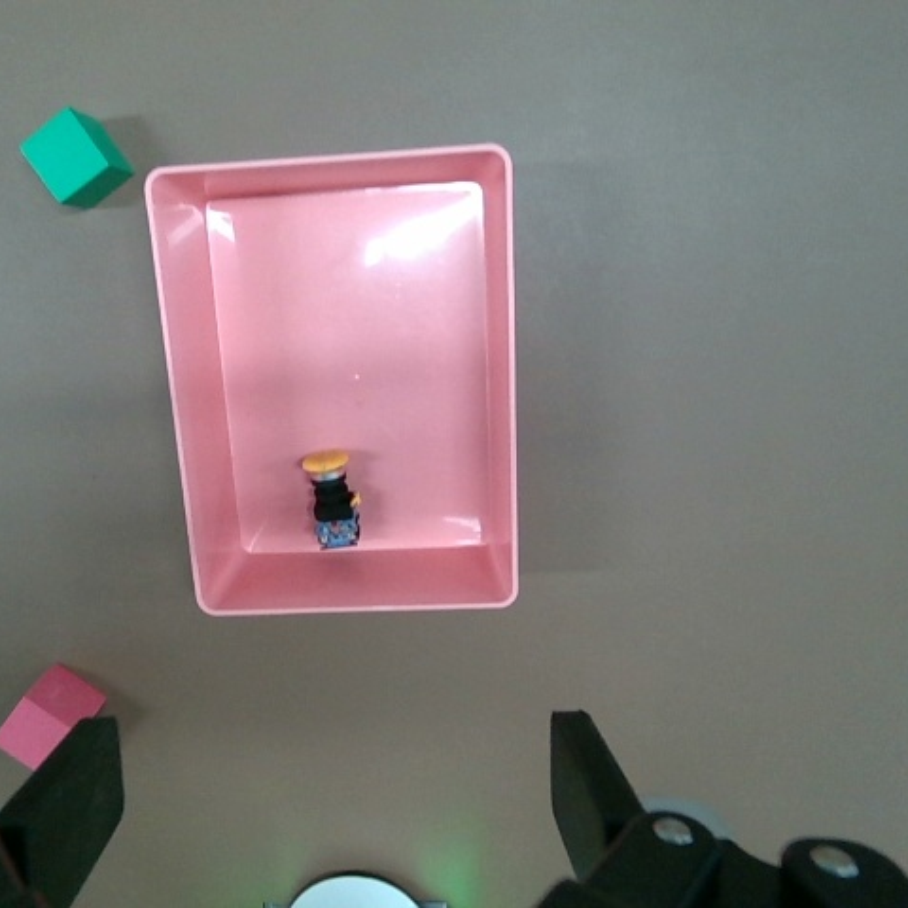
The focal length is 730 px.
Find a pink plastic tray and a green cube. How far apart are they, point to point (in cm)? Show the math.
Pink plastic tray: pixel (335, 292), depth ≈ 58.6 cm
Green cube: pixel (70, 150), depth ≈ 52.3 cm
Gap across the image ≈ 20.7 cm
Depth gap = 58.6 − 52.3 = 6.3 cm
Distance = √(gap across the image² + depth gap²) = √(20.7² + 6.3²) = 21.6 cm
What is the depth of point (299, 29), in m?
0.538
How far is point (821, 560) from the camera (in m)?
0.618
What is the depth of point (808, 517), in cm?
60.9
